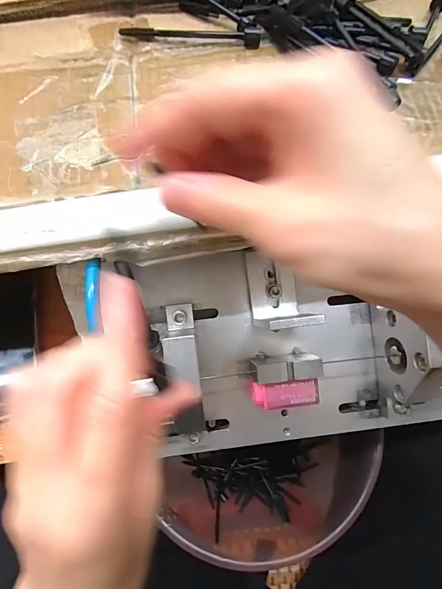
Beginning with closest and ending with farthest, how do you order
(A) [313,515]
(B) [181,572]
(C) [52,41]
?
(C) [52,41] → (B) [181,572] → (A) [313,515]

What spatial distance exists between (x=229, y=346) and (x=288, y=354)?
0.05 metres

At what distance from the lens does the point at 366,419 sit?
27.7 centimetres

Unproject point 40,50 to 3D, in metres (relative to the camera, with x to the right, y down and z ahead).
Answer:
(-0.130, -0.175, 0.241)

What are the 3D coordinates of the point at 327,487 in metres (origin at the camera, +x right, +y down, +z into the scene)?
(0.159, 0.290, 0.503)

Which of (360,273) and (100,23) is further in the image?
(100,23)

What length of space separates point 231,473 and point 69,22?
1.768ft

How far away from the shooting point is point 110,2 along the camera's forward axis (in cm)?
24.6

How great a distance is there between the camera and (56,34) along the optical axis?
0.809ft

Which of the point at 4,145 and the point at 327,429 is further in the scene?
the point at 327,429

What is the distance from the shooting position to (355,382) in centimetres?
27.9

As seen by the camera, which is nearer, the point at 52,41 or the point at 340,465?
the point at 52,41

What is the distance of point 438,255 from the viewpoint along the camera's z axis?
9.1cm

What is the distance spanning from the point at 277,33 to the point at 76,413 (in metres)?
0.27

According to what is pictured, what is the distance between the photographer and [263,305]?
10.57 inches

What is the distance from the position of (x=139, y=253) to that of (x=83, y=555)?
0.457ft

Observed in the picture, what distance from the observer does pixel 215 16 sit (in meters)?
0.24

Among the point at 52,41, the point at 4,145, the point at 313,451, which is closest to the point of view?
the point at 4,145

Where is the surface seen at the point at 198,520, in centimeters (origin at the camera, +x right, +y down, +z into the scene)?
(-3.3, 33.7, 49.9)

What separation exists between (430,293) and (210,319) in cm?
18.6

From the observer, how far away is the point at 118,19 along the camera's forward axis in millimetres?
251

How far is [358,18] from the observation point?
23.0 cm

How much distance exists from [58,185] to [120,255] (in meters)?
0.06
